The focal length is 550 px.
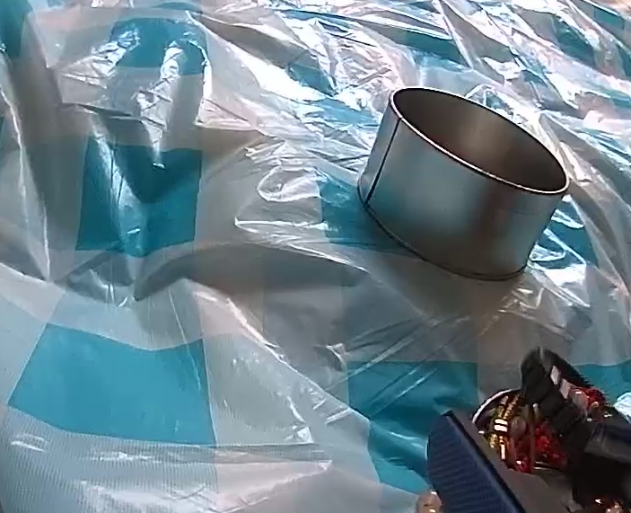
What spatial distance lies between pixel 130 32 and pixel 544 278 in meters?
0.26

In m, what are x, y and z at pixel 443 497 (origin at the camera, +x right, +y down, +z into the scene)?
(0.030, 0.051, 0.110)

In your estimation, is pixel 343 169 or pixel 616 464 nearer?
pixel 616 464

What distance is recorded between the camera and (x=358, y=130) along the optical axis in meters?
0.32

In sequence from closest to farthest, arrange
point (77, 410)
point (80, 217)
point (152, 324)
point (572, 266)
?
point (77, 410) → point (152, 324) → point (80, 217) → point (572, 266)

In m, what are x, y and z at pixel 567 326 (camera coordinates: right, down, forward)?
(0.124, 0.033, 0.249)

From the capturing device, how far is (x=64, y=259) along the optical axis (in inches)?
8.38

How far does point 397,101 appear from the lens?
27.7 centimetres

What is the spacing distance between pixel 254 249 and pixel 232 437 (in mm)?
91

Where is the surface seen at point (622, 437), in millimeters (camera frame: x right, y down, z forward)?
(104, 57, 156)

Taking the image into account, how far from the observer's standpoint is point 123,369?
16.5cm

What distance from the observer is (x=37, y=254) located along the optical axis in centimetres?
20.7

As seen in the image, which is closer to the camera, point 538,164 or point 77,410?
point 77,410

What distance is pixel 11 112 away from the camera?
226 mm

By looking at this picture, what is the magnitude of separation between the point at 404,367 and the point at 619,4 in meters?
0.82

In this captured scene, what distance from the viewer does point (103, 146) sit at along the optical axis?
235 millimetres

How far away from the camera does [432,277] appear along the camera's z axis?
0.24 m

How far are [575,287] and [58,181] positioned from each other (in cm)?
25.9

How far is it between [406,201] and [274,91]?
11.7 cm

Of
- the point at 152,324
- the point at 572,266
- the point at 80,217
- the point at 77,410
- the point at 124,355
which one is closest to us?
the point at 77,410

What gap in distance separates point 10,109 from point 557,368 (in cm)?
26.3

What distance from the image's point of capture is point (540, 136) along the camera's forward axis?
35.4 centimetres

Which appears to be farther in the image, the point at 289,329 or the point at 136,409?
the point at 289,329
